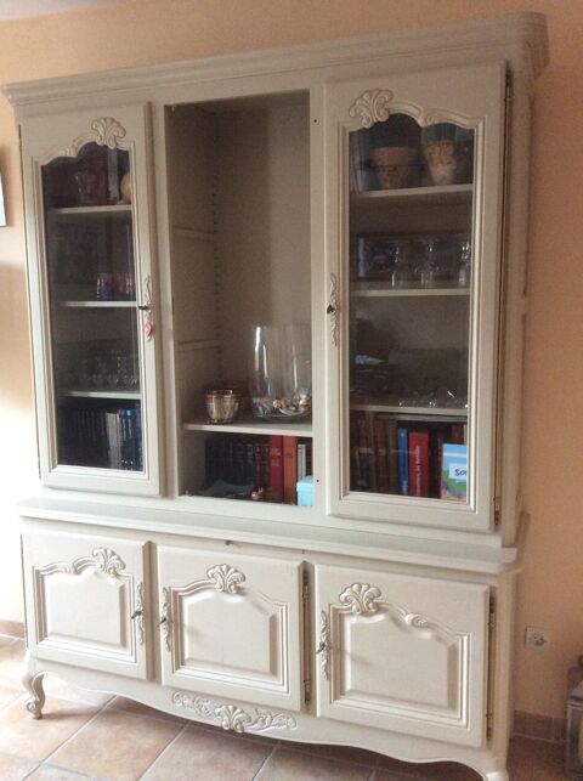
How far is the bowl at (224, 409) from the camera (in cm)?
236.1
